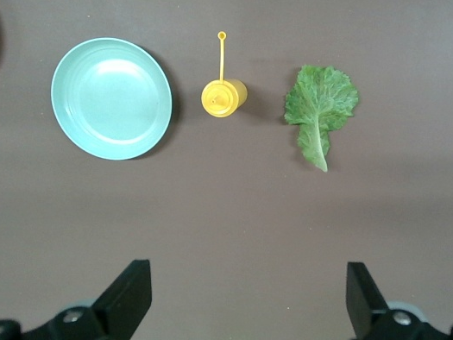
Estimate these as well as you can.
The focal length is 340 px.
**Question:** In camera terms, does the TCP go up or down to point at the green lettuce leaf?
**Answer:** up

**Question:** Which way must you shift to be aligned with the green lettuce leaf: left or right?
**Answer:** right

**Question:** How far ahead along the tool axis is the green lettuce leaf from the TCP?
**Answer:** 15.6 inches

